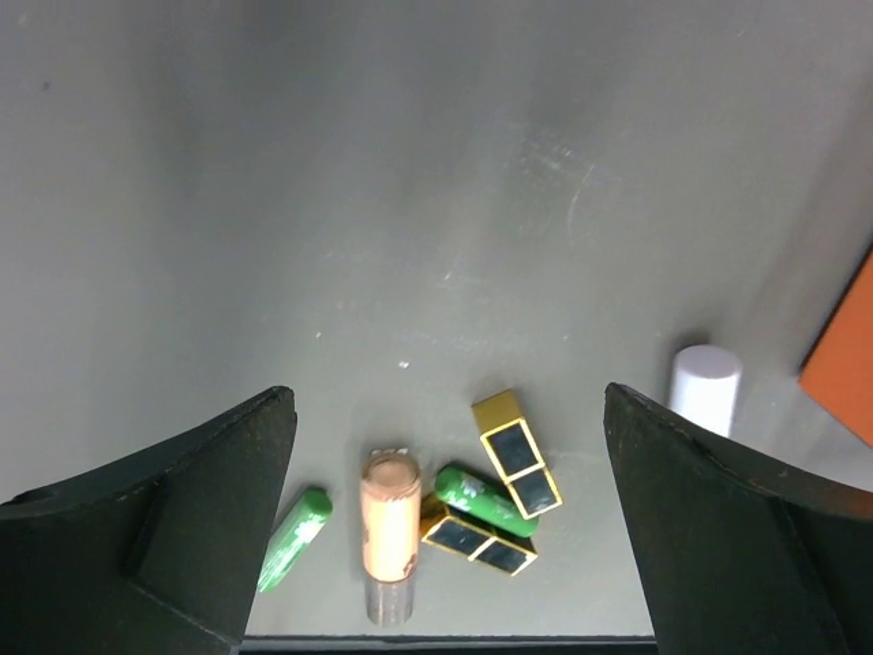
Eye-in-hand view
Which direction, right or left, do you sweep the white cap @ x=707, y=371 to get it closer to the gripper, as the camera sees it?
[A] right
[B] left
B
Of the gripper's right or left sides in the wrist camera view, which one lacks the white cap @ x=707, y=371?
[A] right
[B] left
B
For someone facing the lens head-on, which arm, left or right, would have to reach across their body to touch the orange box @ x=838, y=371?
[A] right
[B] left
A
